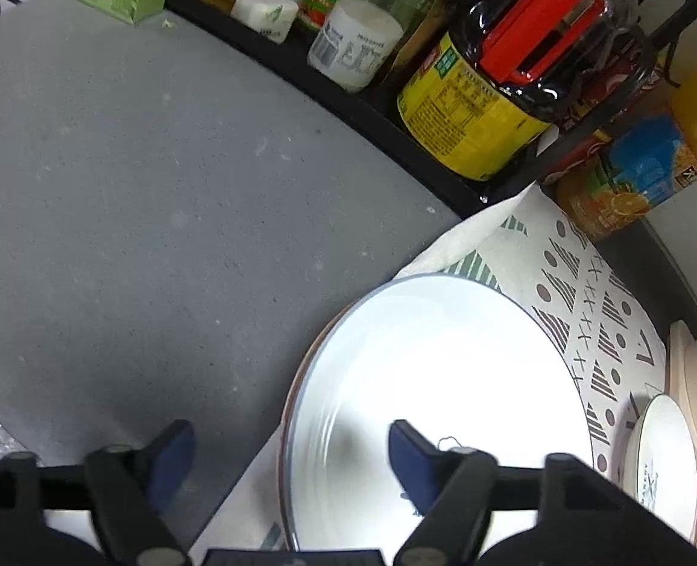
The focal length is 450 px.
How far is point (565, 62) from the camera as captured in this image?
0.791 ft

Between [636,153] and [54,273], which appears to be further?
[636,153]

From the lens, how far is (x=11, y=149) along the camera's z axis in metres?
0.20

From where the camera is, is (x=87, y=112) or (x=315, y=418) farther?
(x=87, y=112)

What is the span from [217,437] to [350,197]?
0.17 metres

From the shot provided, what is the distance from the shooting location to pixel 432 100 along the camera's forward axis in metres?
0.28

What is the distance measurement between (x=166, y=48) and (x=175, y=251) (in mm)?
175

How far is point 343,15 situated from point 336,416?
261 mm

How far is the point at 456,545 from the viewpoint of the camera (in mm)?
63

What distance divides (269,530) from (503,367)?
0.16 meters

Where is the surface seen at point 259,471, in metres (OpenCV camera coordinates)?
(-0.039, 0.085, 0.188)

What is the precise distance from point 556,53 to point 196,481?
0.32m

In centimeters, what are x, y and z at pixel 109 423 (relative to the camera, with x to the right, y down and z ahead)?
(-10.4, 6.1, 17.1)

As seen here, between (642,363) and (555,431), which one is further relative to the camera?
(642,363)

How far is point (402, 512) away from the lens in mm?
199

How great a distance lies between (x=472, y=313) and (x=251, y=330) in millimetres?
120

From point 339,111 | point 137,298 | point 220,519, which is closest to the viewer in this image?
point 220,519

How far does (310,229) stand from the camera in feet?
0.87

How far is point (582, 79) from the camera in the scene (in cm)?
24.5

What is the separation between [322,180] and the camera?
0.29 metres

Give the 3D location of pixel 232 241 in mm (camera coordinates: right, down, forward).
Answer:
(-62, -23, 237)

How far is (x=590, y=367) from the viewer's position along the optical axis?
342 mm

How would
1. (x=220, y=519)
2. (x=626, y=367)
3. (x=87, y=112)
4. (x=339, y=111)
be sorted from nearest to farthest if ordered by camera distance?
(x=220, y=519) → (x=87, y=112) → (x=339, y=111) → (x=626, y=367)
